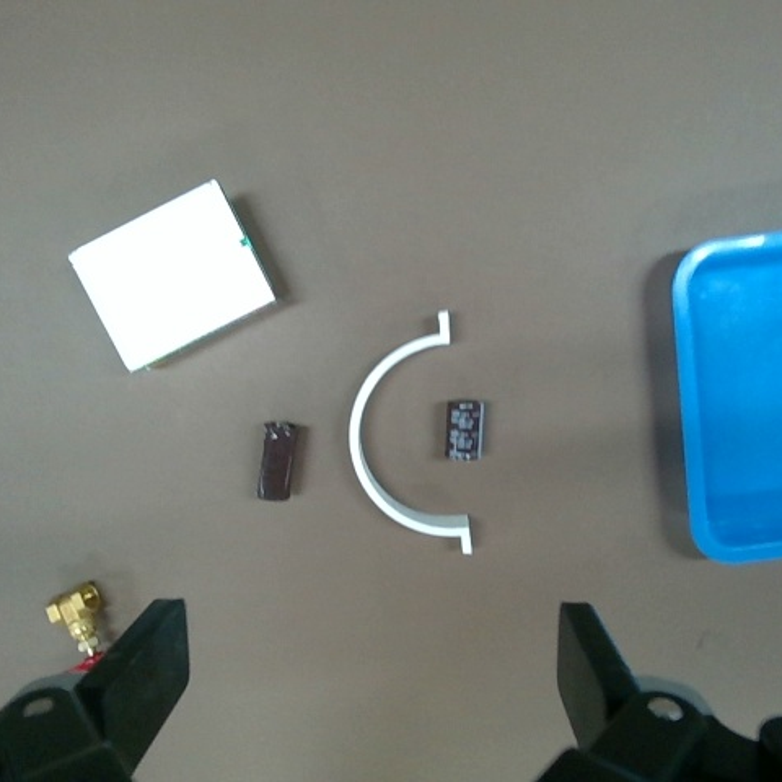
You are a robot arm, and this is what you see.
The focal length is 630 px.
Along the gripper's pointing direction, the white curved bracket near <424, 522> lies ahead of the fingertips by 35.8 cm.
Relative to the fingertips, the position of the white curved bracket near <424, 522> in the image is higher.
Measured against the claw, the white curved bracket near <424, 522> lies right.
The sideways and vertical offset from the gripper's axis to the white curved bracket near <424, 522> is 2.0 cm to the right and 7.3 cm down.
